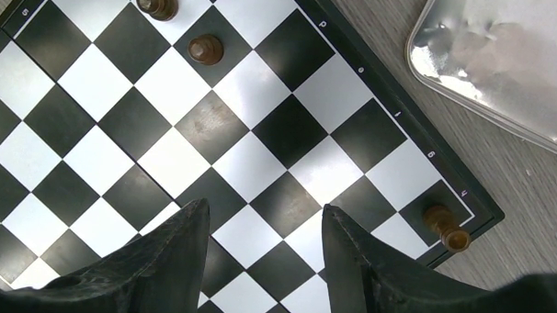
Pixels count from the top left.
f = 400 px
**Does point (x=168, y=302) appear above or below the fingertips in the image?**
In the image, point (x=168, y=302) is below the fingertips.

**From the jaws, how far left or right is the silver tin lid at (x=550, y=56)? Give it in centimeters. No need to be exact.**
Maybe 16 cm right.

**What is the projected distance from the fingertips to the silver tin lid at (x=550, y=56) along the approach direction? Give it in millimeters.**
109 mm in the pointing direction.

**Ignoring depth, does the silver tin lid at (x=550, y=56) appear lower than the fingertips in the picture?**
No.

